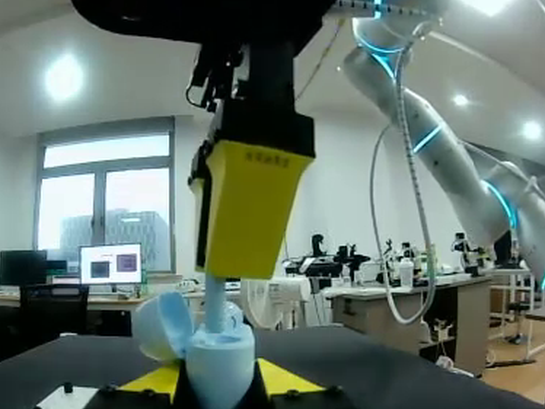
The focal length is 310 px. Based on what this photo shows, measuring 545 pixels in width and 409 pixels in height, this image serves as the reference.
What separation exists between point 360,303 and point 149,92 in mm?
2316

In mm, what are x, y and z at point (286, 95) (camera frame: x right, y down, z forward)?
(5, -32, 85)

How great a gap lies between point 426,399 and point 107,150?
3355mm

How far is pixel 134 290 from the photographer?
2109mm

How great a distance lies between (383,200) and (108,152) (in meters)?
2.932

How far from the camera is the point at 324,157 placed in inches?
120.40

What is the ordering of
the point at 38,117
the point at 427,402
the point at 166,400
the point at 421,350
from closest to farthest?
the point at 166,400 → the point at 427,402 → the point at 421,350 → the point at 38,117

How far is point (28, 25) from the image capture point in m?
1.212

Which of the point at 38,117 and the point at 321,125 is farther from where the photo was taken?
the point at 321,125

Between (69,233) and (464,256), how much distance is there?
139.11 inches

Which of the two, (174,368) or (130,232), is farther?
(130,232)

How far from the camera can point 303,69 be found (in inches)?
92.62

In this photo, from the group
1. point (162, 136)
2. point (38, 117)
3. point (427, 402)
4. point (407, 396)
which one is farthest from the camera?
point (162, 136)

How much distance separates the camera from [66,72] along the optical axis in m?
1.802

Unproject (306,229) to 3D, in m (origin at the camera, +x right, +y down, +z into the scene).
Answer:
(0.326, 0.229, 2.895)

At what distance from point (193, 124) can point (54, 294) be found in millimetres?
2185

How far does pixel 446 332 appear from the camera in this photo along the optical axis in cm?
154.0

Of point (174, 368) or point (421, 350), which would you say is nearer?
point (174, 368)

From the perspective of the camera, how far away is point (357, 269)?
6.264 feet

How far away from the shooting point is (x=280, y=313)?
3.849 ft

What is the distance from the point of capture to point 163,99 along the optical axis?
2562 mm

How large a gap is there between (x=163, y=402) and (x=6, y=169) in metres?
3.443

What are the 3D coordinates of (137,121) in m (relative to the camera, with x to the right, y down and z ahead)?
(-1.368, -0.912, 2.920)
